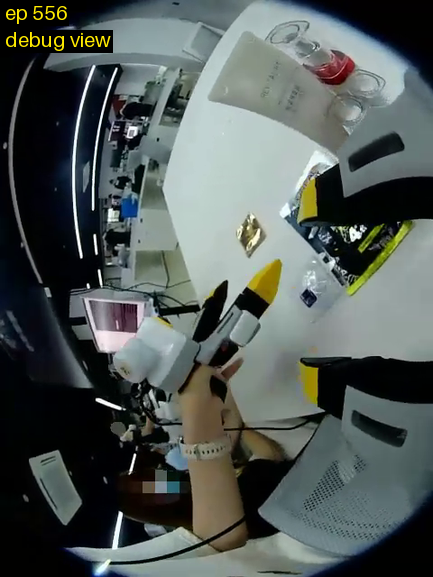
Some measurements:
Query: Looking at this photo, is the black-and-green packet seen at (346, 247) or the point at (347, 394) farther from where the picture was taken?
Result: the black-and-green packet seen at (346, 247)
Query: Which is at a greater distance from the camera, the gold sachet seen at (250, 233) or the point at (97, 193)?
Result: the point at (97, 193)
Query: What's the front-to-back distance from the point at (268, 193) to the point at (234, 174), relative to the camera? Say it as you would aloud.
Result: eight centimetres
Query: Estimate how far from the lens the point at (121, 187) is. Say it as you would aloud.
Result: four hundred twenty-eight centimetres
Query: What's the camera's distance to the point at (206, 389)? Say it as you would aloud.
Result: eighteen centimetres
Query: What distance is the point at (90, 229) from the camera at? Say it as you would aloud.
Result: four hundred forty-three centimetres
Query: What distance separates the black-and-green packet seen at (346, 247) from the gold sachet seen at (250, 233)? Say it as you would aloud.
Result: nineteen centimetres
